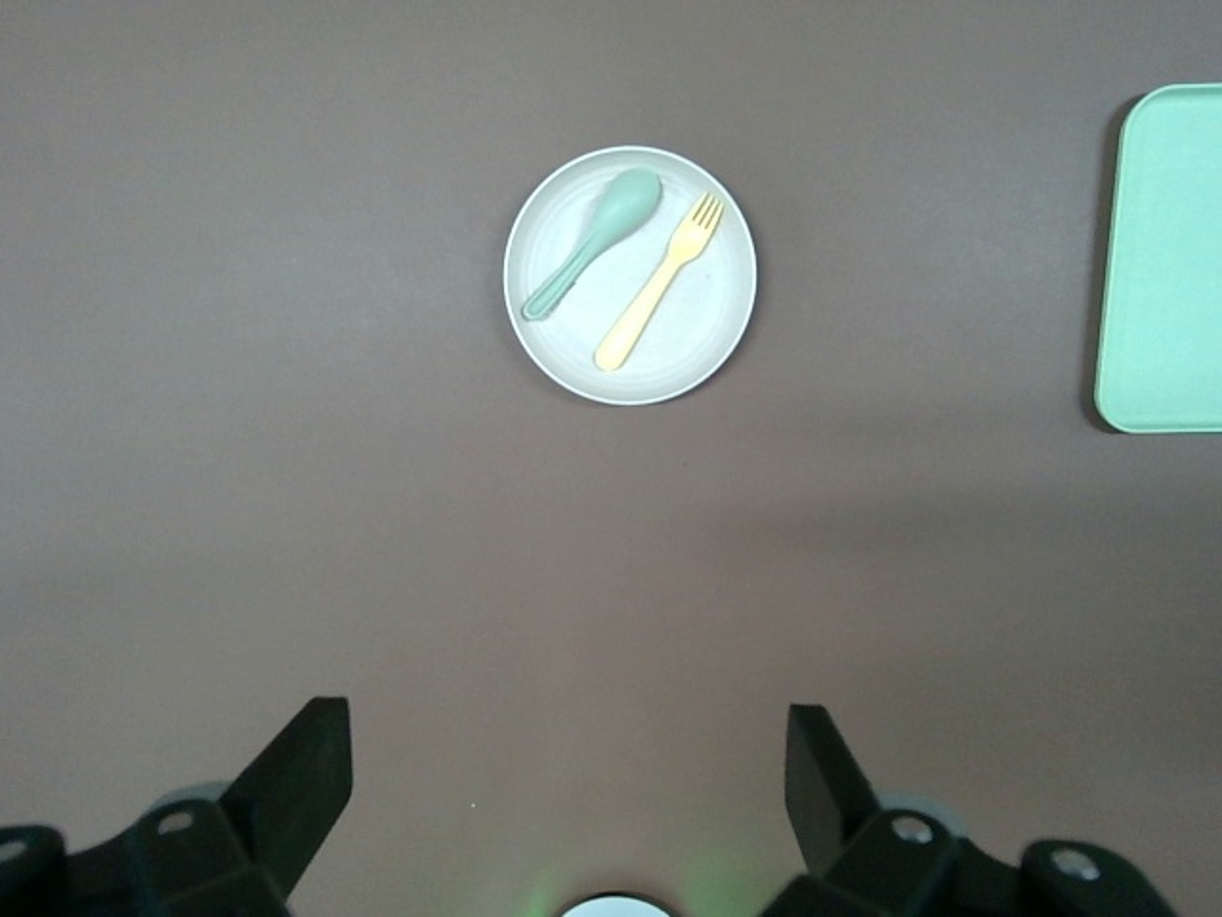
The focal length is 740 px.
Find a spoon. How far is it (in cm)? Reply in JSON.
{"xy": [594, 232], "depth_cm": 59.0}
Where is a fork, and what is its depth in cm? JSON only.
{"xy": [657, 283], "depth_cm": 59.8}
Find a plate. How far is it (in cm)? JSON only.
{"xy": [709, 323], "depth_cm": 60.6}
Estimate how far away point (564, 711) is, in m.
0.673
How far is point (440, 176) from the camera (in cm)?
59.6
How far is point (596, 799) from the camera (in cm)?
68.8
